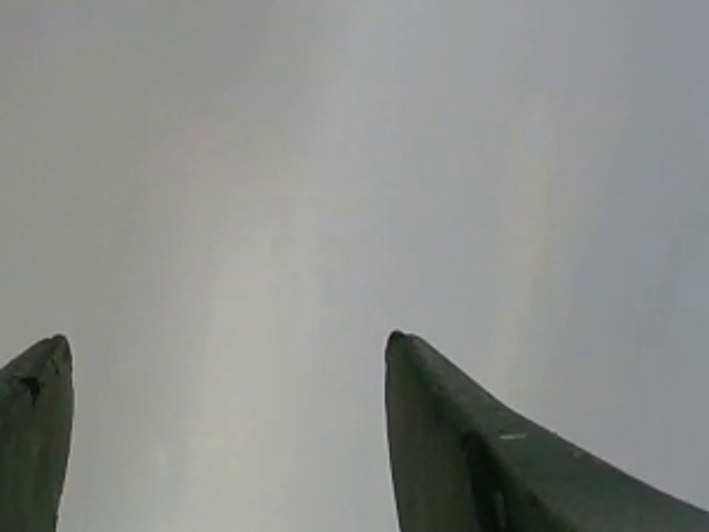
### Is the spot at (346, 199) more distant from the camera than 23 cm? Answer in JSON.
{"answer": true}

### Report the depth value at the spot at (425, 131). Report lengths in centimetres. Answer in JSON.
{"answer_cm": 30.5}

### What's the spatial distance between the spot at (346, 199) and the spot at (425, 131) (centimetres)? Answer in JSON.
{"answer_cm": 3.4}

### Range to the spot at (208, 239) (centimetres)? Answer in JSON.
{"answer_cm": 28.7}

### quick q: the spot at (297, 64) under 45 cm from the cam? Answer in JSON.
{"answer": true}

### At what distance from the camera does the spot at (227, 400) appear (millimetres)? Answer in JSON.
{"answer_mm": 314}

